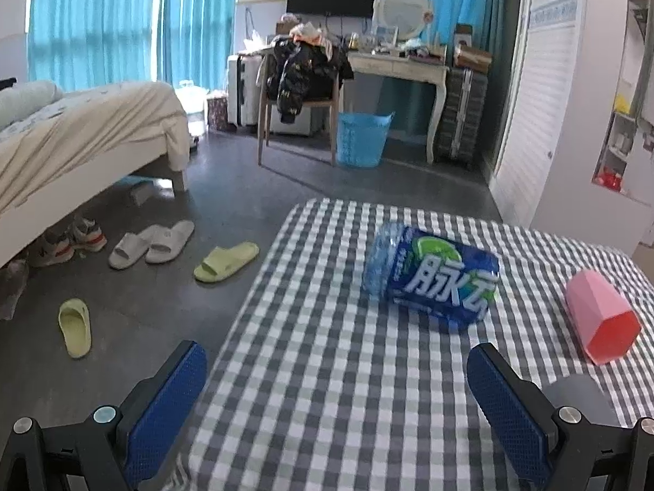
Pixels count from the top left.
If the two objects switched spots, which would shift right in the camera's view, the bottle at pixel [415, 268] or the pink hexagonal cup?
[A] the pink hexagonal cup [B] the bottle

[B]

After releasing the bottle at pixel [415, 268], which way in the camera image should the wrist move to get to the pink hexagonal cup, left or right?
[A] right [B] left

[A]

